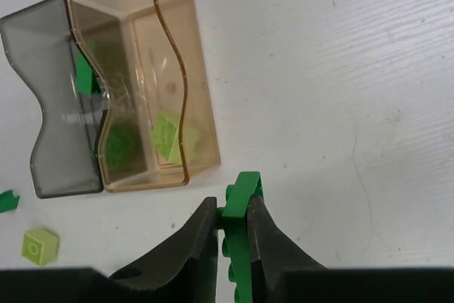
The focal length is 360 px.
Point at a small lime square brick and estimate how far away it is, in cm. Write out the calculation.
Position in the image: (39, 245)
Opposite edges: (23, 243), (57, 249)
Apparent span = sqrt((57 - 23)^2 + (249 - 243)^2) = 35 px
Physical span: about 3.7 cm
Distance from the camera = focal length * physical span / apparent span = 360 * 3.7 / 35 = 38.1 cm
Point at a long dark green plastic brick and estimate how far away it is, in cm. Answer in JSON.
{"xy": [245, 191], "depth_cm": 14.7}
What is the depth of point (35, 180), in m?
0.315
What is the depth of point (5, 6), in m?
0.383
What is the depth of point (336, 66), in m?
0.269
